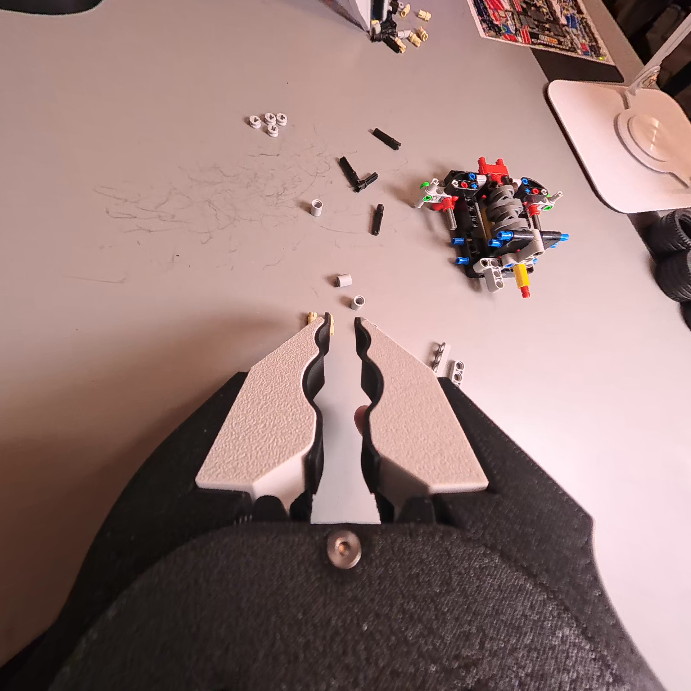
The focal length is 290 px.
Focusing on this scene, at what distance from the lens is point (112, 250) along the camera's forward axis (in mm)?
161

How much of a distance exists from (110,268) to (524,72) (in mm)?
434

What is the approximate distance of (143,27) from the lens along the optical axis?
0.206 meters

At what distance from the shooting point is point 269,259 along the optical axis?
18.2 cm

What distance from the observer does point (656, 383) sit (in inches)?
9.17

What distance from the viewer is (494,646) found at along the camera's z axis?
4.0 centimetres

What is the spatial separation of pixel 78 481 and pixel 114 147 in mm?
189

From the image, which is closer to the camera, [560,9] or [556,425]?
[556,425]

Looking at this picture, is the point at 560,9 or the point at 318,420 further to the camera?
the point at 560,9

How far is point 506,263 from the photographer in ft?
0.657

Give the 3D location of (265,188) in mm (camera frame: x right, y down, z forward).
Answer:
(-54, -106, 196)

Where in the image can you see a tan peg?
(332, 325)

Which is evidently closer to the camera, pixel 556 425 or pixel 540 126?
pixel 556 425

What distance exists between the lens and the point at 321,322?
0.123m

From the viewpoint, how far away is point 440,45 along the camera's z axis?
287 mm

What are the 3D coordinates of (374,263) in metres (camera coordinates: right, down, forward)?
(0.020, -0.057, 0.200)

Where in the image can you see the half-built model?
(498, 220)

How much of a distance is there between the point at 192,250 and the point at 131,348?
0.065 meters

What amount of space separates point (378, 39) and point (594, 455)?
15.21 inches
